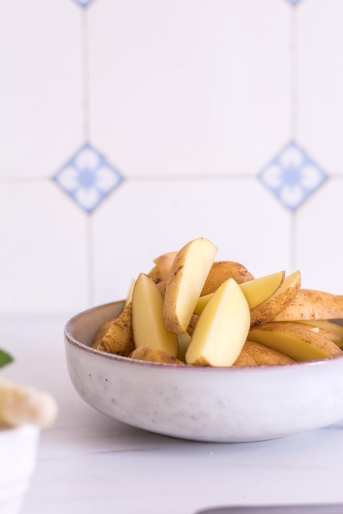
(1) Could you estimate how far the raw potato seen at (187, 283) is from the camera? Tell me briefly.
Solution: 0.535 meters, roughly.
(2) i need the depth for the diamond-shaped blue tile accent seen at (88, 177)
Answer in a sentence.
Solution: That's 0.841 meters.
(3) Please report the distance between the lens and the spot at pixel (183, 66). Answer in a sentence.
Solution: I'd estimate 0.824 meters.
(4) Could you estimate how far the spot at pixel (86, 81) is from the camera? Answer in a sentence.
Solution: It's roughly 0.827 meters from the lens.
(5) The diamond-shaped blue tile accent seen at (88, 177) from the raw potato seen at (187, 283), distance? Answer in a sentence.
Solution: It's about 0.335 meters.
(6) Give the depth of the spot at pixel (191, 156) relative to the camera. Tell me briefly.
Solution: 0.834 meters from the camera.
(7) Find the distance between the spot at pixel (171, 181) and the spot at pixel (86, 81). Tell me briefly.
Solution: Estimated: 0.132 meters.
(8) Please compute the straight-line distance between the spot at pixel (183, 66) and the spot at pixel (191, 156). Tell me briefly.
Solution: Around 0.090 meters.
